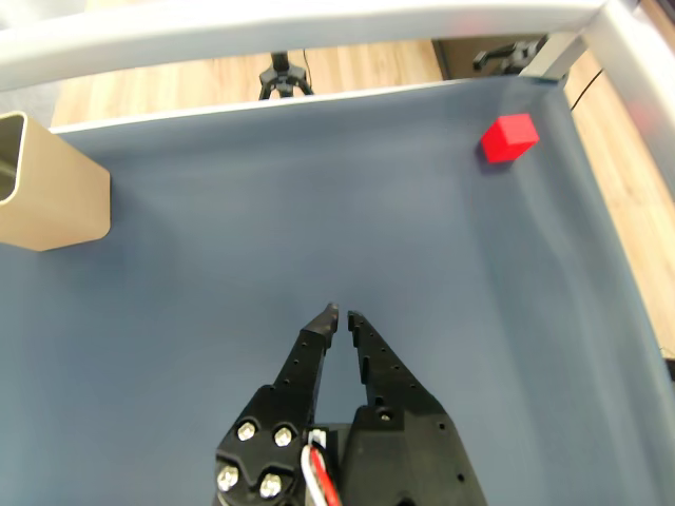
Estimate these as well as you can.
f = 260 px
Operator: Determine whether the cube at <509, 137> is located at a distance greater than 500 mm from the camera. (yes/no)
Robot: No.
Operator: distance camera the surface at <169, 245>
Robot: 247 mm.
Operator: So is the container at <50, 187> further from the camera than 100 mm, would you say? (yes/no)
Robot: Yes.
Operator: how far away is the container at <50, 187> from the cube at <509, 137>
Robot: 411 mm.
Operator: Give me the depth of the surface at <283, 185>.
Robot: 266 mm.
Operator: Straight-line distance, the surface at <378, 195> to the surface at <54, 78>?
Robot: 308 mm.
